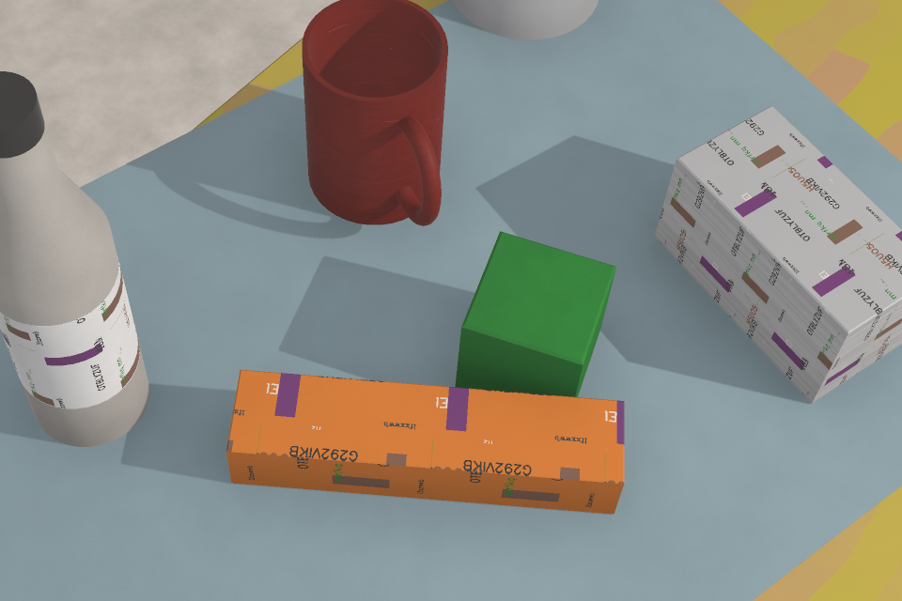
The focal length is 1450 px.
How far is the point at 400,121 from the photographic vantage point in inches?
29.53

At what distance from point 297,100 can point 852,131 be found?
13.24 inches

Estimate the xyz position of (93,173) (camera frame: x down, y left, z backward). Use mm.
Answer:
(-142, 398, -1614)

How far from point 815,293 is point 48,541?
15.66 inches

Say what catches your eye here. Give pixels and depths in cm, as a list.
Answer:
- bottle (62,288): 62.3 cm
- box (787,251): 73.8 cm

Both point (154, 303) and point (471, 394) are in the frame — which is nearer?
point (471, 394)

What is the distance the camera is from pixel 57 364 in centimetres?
66.9

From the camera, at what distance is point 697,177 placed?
0.761m

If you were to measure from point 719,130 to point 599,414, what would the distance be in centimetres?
23.7

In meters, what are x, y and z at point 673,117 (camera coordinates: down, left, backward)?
(-0.111, -0.135, -0.878)

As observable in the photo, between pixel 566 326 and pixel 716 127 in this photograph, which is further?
pixel 716 127

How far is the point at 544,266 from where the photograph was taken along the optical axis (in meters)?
0.736

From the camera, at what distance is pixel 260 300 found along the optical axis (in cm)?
79.1

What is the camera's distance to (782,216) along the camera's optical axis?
75.0cm

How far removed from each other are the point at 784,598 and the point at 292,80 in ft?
1.369

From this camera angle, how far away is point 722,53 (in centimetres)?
90.9

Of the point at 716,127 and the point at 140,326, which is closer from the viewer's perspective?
the point at 140,326

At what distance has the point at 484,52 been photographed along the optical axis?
90.0 centimetres
